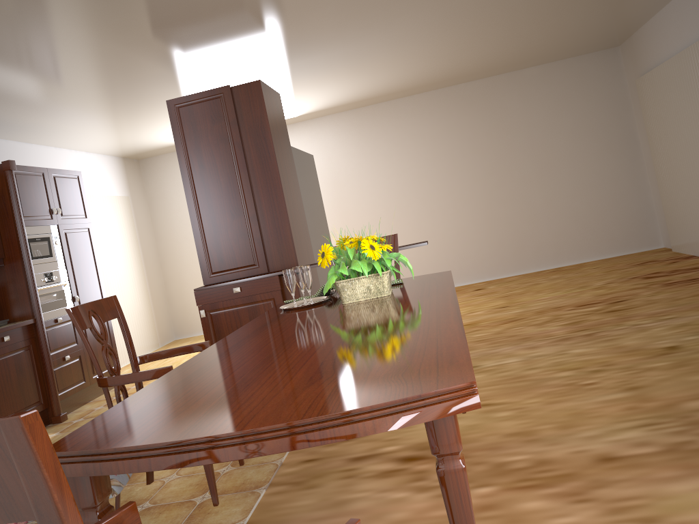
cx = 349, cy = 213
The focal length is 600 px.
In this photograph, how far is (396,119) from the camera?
7.60 meters

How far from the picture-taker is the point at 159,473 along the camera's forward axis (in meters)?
3.01

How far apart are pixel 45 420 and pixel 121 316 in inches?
111

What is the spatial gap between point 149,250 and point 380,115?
3.46 m

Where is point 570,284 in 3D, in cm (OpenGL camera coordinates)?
(219, -70, -599)

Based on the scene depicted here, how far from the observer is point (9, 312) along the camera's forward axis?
462 cm

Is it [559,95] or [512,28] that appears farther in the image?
[559,95]

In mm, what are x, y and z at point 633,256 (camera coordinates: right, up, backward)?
(3271, -489, -6943)

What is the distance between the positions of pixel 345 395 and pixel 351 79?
535 cm

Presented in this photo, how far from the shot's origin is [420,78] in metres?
6.66

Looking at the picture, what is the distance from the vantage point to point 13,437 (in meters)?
0.43

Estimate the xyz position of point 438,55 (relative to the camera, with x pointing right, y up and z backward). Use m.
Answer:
(0.86, 1.53, -5.84)

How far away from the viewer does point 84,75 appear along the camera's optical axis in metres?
4.29

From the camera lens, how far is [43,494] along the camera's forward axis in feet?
1.46

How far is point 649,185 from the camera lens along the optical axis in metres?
7.18

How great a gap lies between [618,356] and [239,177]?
2744 mm

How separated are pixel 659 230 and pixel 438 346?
6939 millimetres

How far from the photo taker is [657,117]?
20.8 ft

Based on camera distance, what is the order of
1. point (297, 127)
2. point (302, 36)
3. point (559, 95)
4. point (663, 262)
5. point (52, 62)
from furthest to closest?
point (297, 127) > point (559, 95) > point (663, 262) > point (302, 36) > point (52, 62)

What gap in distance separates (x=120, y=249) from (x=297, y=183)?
3286 millimetres

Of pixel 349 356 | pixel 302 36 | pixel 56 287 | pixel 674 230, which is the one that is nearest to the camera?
pixel 349 356

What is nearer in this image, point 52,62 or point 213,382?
point 213,382

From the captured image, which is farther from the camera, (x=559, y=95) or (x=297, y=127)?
(x=297, y=127)
